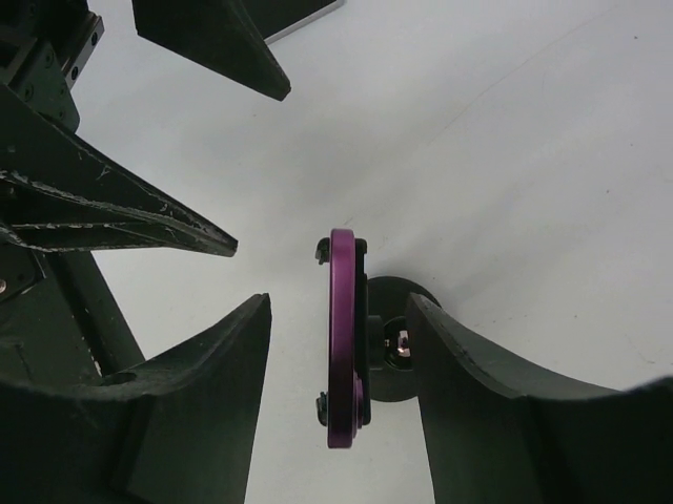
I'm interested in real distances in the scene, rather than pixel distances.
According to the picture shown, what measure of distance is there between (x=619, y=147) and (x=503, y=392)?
0.442m

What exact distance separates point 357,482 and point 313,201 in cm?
26.3

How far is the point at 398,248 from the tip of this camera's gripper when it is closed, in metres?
0.255

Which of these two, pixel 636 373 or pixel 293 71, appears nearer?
pixel 636 373

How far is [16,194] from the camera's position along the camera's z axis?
142 millimetres

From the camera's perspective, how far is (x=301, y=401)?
37.7 cm

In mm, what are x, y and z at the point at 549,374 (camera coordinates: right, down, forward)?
(40, 23, 79)

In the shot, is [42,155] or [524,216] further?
[524,216]

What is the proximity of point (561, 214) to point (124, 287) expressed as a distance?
0.434 metres

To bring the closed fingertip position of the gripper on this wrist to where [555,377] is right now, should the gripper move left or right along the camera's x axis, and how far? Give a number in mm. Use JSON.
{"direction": "right", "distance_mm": 41}

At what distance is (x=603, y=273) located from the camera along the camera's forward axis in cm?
38.2

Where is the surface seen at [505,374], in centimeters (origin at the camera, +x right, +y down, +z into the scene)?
(3.0, 2.2, 7.6)

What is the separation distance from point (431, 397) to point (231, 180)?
1.174ft

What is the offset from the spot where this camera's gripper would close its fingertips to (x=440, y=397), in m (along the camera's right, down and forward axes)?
(0.025, 0.018, -0.049)

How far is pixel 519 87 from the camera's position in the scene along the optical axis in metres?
0.421

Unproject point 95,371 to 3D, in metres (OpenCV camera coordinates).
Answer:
(-0.234, 0.111, 0.387)

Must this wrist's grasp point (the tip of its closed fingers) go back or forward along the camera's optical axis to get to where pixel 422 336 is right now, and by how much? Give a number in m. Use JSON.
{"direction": "back", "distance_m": 0.026}

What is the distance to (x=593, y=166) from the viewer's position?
1.316ft

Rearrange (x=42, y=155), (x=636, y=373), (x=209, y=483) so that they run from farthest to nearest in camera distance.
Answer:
(x=636, y=373) → (x=42, y=155) → (x=209, y=483)

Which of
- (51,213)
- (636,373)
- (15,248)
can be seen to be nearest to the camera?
(51,213)

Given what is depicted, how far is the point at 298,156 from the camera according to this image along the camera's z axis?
0.421 metres

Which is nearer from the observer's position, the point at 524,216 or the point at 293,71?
the point at 524,216

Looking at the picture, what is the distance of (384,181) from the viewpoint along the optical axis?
1.348ft

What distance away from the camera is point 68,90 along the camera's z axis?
0.546ft

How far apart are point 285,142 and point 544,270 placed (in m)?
0.284

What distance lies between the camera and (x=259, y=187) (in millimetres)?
417

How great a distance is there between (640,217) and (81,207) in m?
0.452
